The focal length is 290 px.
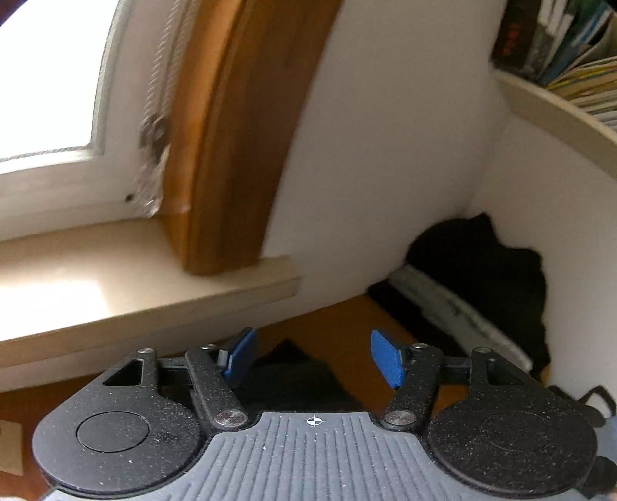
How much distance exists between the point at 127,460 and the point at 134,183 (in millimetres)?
264

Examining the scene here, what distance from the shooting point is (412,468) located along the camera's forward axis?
4.1 cm

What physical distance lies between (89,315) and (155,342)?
97 mm

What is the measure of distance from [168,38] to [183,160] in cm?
12.2

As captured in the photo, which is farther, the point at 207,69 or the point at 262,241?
the point at 262,241

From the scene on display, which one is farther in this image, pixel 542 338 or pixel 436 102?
pixel 542 338

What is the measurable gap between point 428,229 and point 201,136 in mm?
455

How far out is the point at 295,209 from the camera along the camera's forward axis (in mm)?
277

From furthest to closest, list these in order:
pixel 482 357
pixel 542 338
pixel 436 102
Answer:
pixel 542 338
pixel 436 102
pixel 482 357

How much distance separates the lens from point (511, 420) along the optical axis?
48 mm

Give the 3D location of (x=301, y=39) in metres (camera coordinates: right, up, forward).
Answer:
(-0.013, 0.142, 0.150)

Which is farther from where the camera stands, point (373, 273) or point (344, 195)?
point (373, 273)

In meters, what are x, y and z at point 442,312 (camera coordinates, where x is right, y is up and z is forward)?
(0.225, -0.111, 0.490)

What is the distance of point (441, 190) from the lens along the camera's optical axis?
460 mm

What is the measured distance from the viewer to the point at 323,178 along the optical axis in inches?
10.82

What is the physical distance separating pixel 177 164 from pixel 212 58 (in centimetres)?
8.9

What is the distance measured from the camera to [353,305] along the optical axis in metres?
0.48

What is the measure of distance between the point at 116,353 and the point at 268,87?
264 millimetres

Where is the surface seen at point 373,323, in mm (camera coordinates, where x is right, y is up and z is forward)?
(87, -117, 465)

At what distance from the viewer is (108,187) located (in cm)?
20.9

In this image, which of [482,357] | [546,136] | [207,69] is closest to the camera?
[482,357]

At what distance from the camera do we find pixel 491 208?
60.5 centimetres

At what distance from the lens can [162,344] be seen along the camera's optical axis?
25.6cm
